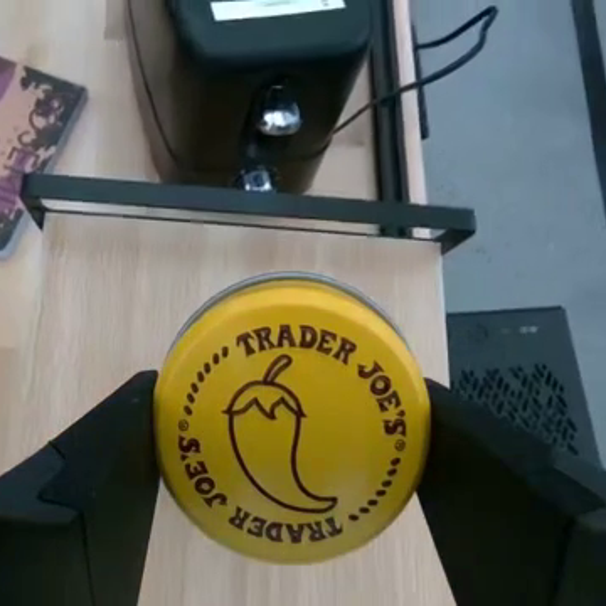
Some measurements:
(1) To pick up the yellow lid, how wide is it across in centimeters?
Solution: around 4.5 cm
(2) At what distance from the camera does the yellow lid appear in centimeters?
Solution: around 8.7 cm
